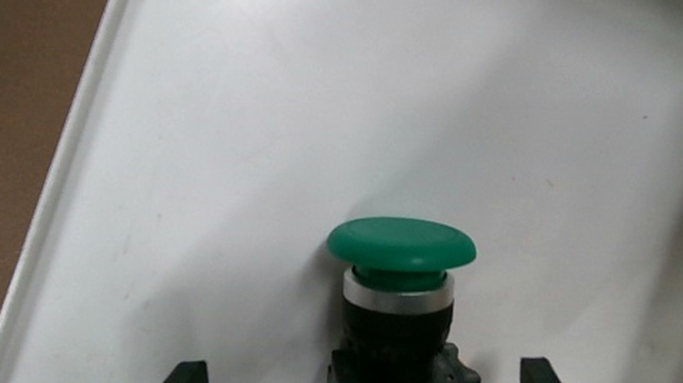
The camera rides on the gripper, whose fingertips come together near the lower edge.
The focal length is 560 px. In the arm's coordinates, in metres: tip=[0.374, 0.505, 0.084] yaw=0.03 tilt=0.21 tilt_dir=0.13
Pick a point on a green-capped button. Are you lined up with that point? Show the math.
Green-capped button: at (397, 319)
Going straight down, the gripper lands at: (364, 370)
Error right in the image ≈ 0.005 m
Error up in the image ≈ 0.026 m
Image right, in the arm's axes = (cos(yaw), sin(yaw)) = (cos(0.03), sin(0.03)) = (1.000, 0.030)
Image up, in the arm's axes = (-sin(yaw), cos(yaw)) = (-0.030, 1.000)
Move = error right × image right + error up × image up = 0.005 × (1.000, 0.030) + 0.026 × (-0.030, 1.000) = (0.004, 0.026) m
Target = tip + move = (0.374, 0.505) + (0.004, 0.026) = (0.378, 0.531) m
Length of the move = √(0.004² + 0.026²) = 0.026 m
Lined up (within 0.02 m)? 0.026 ≥ 0.02, so no
